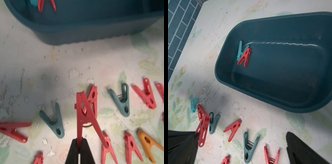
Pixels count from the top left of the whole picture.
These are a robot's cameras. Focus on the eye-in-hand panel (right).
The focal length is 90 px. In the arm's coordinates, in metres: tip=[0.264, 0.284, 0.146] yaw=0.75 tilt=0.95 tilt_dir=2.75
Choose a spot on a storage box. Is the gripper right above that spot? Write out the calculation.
Storage box: at (277, 90)
Going straight down, the gripper lands at: (270, 130)
Gap right in the image ≈ 0.026 m
Gap up in the image ≈ 0.079 m
Image right, in the arm's axes = (cos(yaw), sin(yaw)) = (cos(0.75), sin(0.75)) = (0.732, 0.682)
Image up, in the arm's axes = (-sin(yaw), cos(yaw)) = (-0.682, 0.732)
Move = gap right · image right + gap up · image up = 0.026 · (0.732, 0.682) + 0.079 · (-0.682, 0.732) = (-0.035, 0.076) m
Goal = tip + move = (0.264, 0.284) + (-0.035, 0.076) = (0.229, 0.360) m
Length of the move = √((-0.035)² + 0.076²) = 0.084 m
Lined up (within 0.02 m)? 0.084 ≥ 0.02, so no
